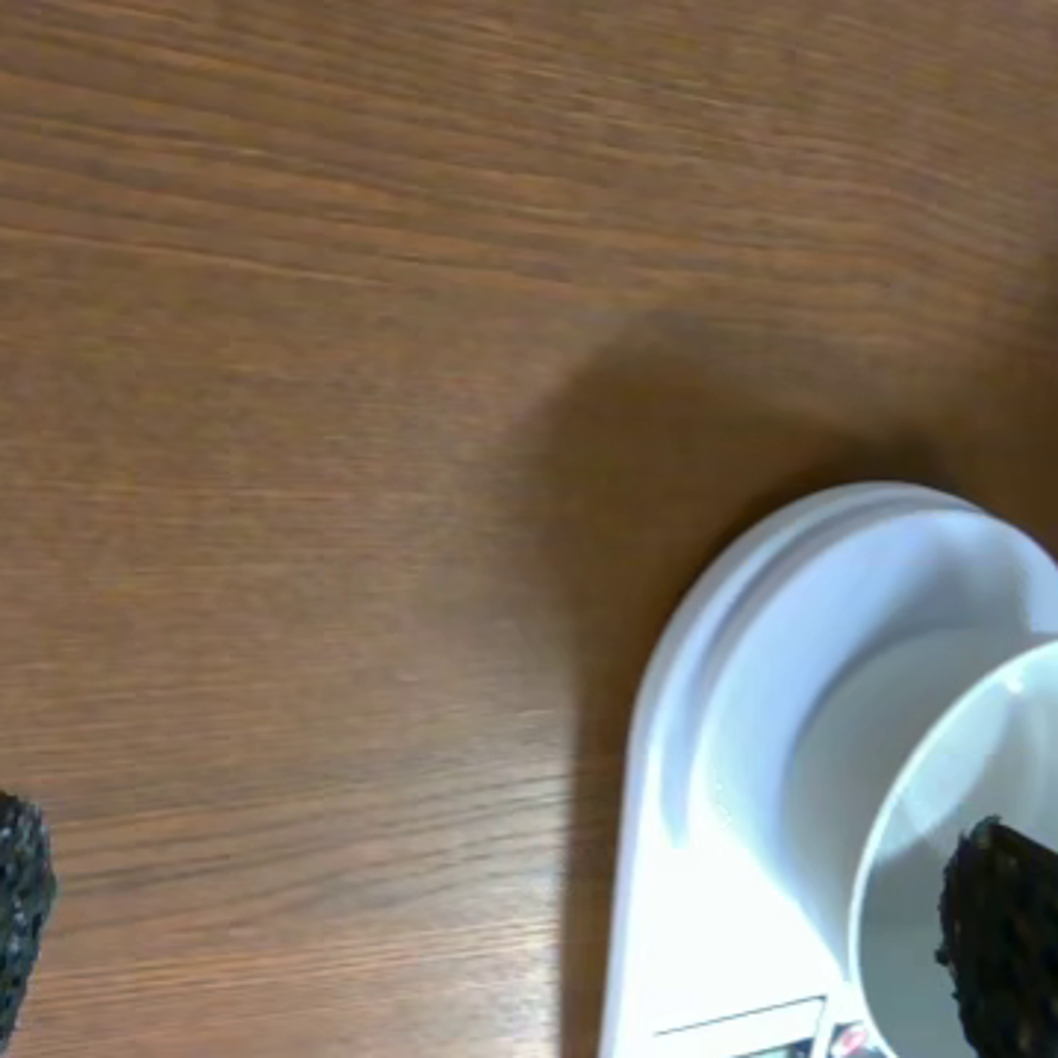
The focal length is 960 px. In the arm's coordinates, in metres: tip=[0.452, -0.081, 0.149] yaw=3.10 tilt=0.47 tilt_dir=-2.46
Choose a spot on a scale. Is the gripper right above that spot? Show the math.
Scale: pixel (876, 564)
Going straight down, the gripper lands at: (287, 576)
Offset right in the image ≈ 0.149 m
Offset up in the image ≈ 0.001 m
Image right, in the arm's axes = (cos(yaw), sin(yaw)) = (cos(3.10), sin(3.10)) = (-0.999, 0.042)
Image up, in the arm's axes = (-sin(yaw), cos(yaw)) = (-0.042, -0.999)
Move = offset right · image right + offset up · image up = 0.149 · (-0.999, 0.042) + 0.001 · (-0.042, -0.999) = (-0.149, 0.005) m
Target = tip + move = (0.452, -0.081) + (-0.149, 0.005) = (0.303, -0.076) m
Length of the move = √((-0.149)² + 0.005²) = 0.149 m
Lined up (within 0.02 m)? 0.149 ≥ 0.02, so no
